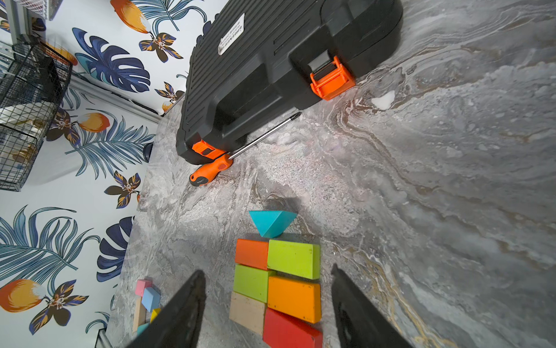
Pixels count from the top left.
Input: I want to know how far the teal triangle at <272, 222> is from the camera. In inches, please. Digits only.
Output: 8.7
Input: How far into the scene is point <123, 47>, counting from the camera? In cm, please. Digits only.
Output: 58.7
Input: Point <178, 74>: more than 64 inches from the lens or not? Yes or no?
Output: No
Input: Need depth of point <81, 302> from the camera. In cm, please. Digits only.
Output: 59.4
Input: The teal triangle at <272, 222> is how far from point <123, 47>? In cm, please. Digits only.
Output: 70.1
